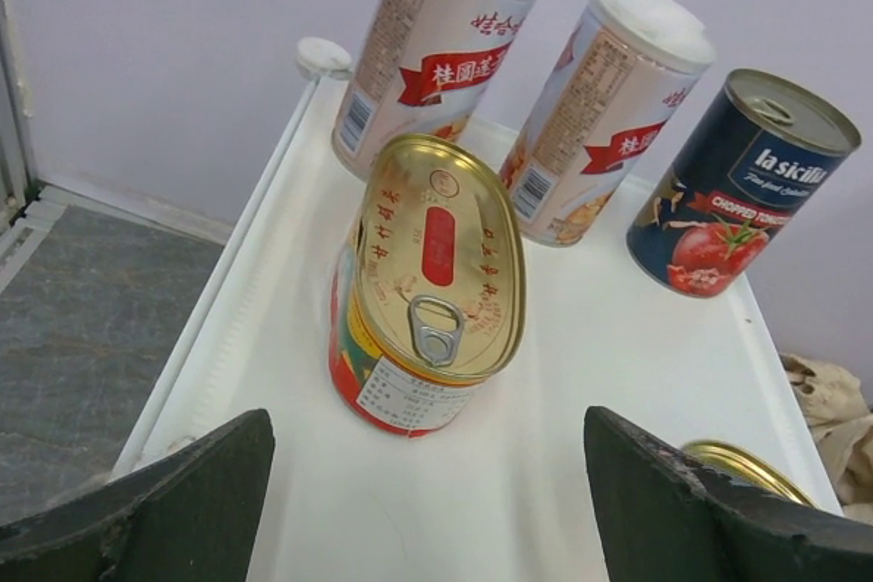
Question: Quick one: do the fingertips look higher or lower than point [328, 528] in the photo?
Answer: The fingertips are higher in the photo.

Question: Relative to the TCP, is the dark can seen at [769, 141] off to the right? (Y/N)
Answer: Y

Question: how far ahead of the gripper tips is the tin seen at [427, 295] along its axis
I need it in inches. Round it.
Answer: 3 inches in the pointing direction.

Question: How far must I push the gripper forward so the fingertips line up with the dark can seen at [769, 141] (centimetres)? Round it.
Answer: Roughly 17 centimetres ahead of the tips.

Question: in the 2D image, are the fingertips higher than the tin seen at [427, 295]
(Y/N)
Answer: N.

